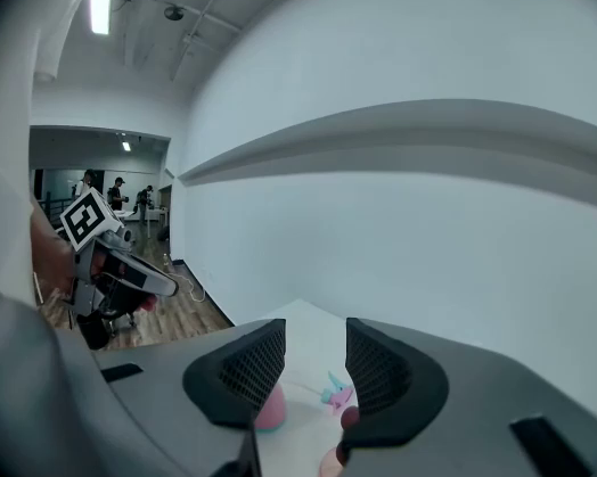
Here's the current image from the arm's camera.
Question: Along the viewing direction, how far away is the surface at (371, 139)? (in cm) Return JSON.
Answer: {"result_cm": 56.6}

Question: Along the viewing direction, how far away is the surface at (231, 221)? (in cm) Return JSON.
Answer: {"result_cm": 136.5}

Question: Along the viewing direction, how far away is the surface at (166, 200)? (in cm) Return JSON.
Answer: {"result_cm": 420.5}

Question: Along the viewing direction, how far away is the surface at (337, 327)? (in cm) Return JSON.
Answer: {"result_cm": 57.5}

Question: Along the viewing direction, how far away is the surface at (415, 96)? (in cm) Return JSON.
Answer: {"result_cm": 32.2}

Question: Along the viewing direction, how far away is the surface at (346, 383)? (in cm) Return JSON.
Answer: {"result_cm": 34.5}

